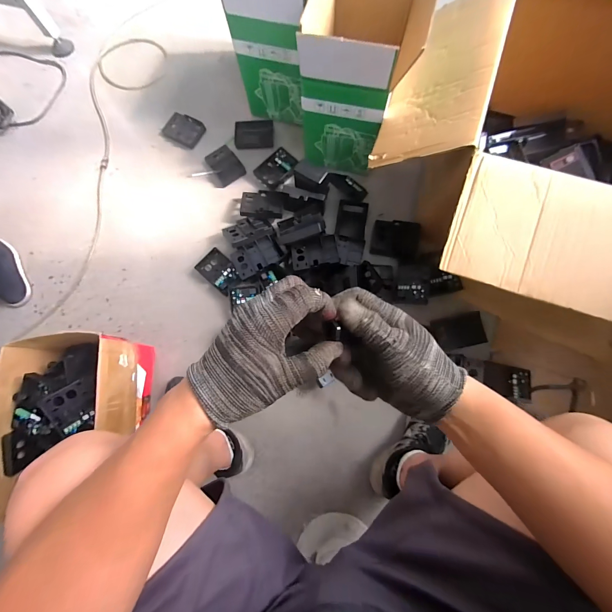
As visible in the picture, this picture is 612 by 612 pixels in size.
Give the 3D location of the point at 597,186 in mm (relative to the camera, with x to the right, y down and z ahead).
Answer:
(481, -197, 483)

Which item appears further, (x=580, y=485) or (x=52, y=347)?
(x=52, y=347)

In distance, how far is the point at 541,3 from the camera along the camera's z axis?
79.3 cm

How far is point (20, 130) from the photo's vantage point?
941mm

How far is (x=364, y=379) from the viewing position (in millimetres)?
287

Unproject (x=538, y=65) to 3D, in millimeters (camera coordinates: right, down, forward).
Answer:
(695, -717, 874)

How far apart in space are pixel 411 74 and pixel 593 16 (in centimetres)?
52.3

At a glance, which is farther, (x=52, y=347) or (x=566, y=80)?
(x=566, y=80)

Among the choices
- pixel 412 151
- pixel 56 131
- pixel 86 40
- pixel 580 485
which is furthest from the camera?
pixel 86 40

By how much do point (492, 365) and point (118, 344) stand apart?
0.898 m

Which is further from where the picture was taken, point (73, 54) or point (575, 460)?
point (73, 54)

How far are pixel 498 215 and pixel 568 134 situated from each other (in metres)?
0.575

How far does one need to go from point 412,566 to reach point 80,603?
35.7 cm

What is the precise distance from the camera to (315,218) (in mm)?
780

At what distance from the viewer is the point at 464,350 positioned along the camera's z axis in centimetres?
77.8

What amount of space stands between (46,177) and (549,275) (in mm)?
1334

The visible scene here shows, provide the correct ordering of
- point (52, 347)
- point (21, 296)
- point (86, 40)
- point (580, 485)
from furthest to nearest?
point (86, 40) → point (21, 296) → point (52, 347) → point (580, 485)

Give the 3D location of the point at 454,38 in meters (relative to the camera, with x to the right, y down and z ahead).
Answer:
(0.326, -0.589, 0.644)

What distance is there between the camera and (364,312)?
0.259 m

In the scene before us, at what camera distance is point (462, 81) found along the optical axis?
0.591 m

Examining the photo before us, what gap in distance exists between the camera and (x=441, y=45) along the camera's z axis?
65.9 cm

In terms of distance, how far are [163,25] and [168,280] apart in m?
0.906

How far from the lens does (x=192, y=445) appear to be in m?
0.230
